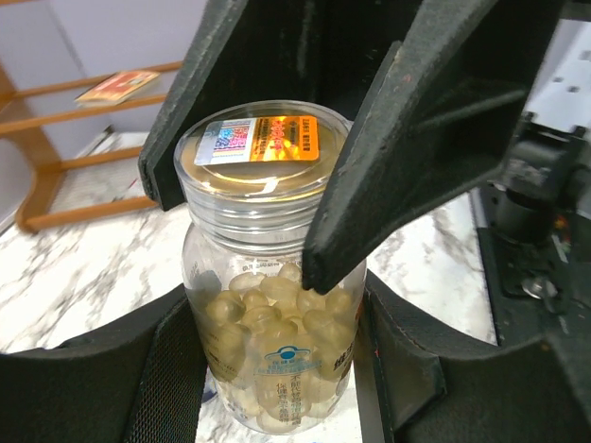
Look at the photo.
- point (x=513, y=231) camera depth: 0.428 m.
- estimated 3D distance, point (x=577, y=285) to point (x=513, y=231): 0.083 m.
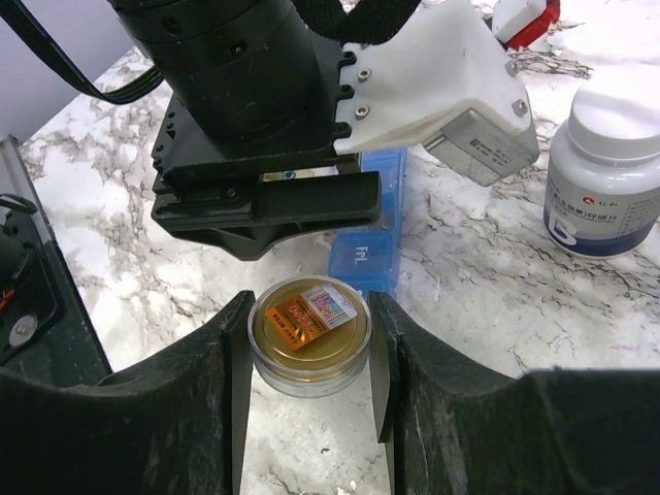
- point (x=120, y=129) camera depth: 0.466 m.
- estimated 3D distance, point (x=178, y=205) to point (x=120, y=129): 0.360 m.
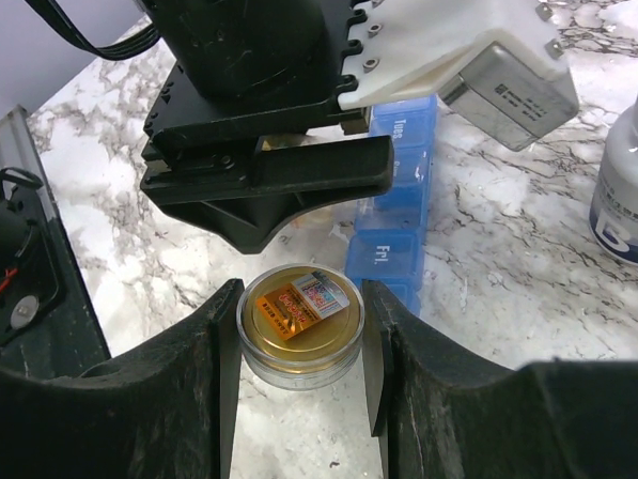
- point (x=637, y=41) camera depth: 0.248 m.
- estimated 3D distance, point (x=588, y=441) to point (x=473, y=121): 0.118 m.
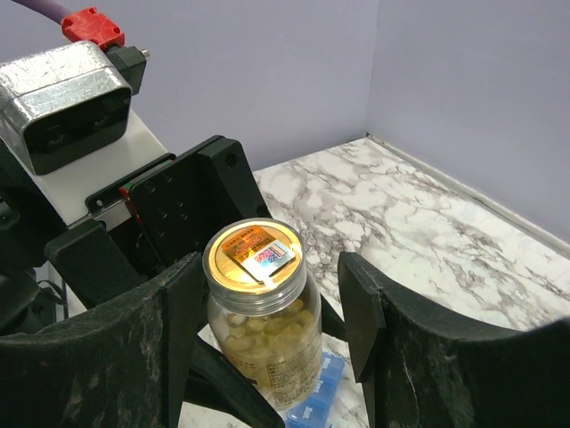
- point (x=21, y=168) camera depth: 0.198 m.
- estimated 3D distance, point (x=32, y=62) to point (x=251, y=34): 0.612 m.
